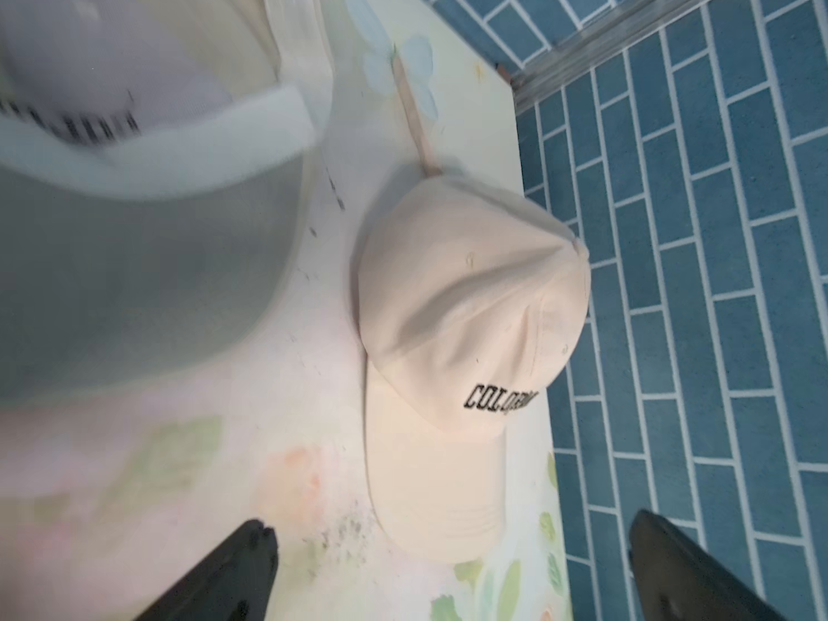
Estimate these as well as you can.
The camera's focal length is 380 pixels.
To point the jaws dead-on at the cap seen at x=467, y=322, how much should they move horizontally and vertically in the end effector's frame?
10mm to the right; 24mm down
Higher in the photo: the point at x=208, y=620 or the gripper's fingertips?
the gripper's fingertips
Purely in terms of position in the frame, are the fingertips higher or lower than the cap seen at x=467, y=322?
lower
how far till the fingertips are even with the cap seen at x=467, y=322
142mm
